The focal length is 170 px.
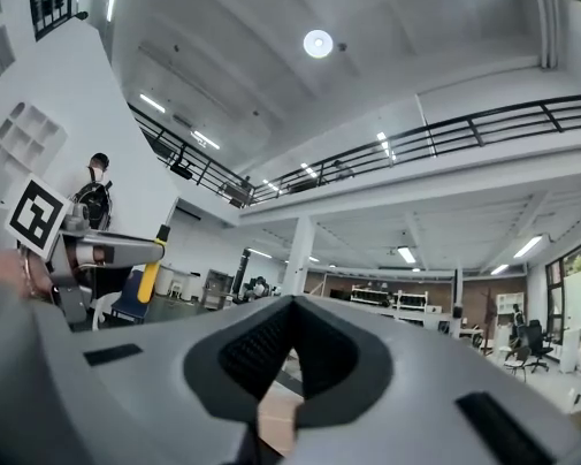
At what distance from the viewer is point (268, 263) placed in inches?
345.55

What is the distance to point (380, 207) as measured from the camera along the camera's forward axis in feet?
6.701

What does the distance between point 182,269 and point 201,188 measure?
2533 mm

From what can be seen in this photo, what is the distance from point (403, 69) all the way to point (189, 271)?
25.733ft

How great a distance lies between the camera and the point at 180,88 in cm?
446.3

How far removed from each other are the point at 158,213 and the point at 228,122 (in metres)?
5.484

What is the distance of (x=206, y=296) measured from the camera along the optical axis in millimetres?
5165

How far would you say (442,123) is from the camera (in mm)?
1714

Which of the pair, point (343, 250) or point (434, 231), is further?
point (343, 250)

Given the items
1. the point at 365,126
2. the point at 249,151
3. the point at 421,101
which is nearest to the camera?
the point at 421,101

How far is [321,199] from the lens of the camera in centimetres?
272.6

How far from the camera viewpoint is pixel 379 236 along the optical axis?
3.644m

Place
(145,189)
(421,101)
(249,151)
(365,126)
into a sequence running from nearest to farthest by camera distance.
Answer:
(145,189) → (421,101) → (365,126) → (249,151)

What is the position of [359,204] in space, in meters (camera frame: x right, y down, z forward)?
(0.932, -0.369, 2.207)

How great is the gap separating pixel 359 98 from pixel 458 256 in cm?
483.2

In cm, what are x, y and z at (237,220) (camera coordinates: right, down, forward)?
(-146.4, -31.6, 469.0)

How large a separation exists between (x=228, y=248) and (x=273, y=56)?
6.072m

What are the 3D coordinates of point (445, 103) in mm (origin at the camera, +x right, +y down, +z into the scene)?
(2792, -2237, 1896)

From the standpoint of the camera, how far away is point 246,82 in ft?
13.753

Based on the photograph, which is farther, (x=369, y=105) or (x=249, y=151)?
(x=249, y=151)

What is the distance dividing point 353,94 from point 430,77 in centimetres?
193.3

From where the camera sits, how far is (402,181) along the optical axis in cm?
183.9

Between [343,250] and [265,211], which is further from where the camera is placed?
[343,250]
